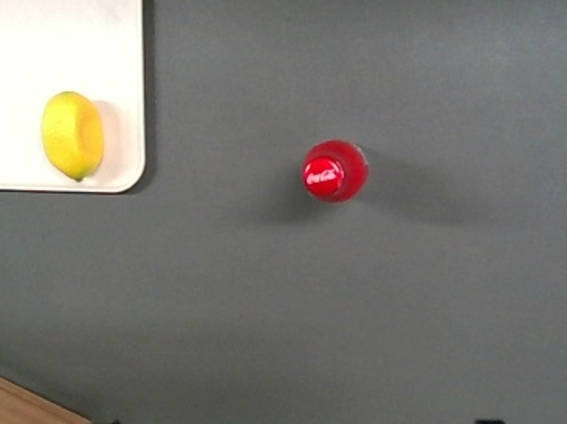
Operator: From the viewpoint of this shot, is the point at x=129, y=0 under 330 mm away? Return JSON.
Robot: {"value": false}
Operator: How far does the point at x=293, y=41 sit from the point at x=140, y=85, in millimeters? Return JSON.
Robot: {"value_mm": 159}
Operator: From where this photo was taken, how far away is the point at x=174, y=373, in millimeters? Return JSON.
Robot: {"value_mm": 639}
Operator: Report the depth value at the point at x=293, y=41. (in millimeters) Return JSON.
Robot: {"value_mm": 584}
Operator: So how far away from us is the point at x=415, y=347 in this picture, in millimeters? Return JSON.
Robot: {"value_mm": 596}
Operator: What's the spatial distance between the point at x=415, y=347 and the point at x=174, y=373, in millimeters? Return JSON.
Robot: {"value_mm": 256}
